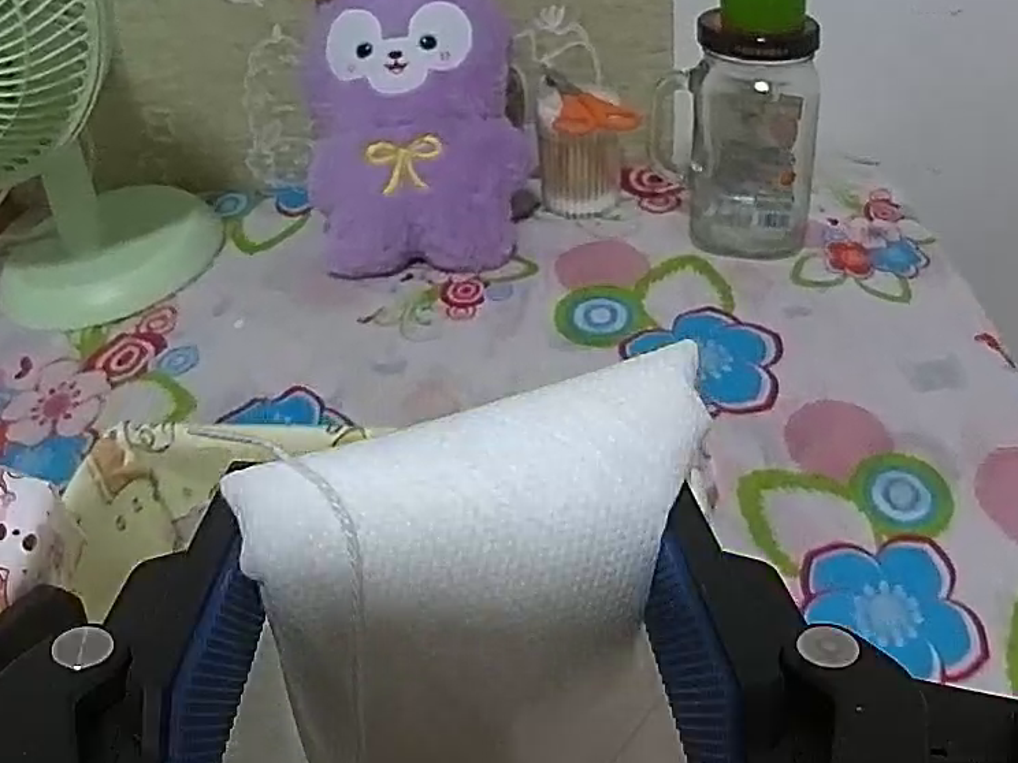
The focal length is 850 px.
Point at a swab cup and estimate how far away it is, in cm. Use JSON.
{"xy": [578, 156], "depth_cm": 53.0}
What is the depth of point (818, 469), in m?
0.342
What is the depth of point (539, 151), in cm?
54.3
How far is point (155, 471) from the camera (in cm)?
27.1
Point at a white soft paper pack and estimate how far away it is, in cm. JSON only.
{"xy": [475, 498], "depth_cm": 9.9}
